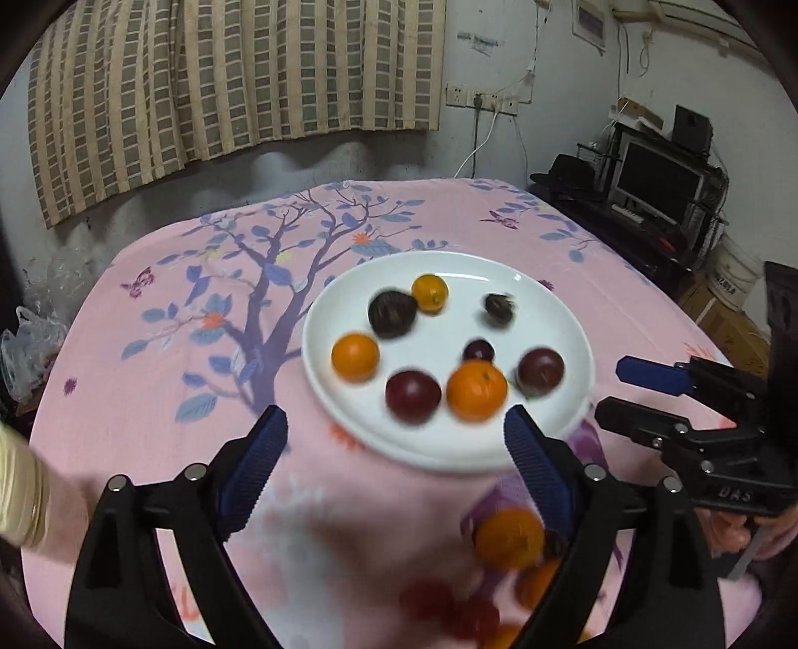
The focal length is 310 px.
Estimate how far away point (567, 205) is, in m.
1.043
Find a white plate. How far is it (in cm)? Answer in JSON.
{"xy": [444, 442], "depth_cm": 20.5}
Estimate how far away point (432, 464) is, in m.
0.166
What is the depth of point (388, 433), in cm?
20.3
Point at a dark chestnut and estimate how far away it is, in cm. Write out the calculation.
Location: (411, 391)
Edges: (387, 381), (434, 409)
Apparent span = sqrt((434 - 387)^2 + (409 - 381)^2) = 55 px
True span: about 3.7 cm
Distance from the camera = focal length * true span / apparent span = 310 * 3.7 / 55 = 20.9 cm
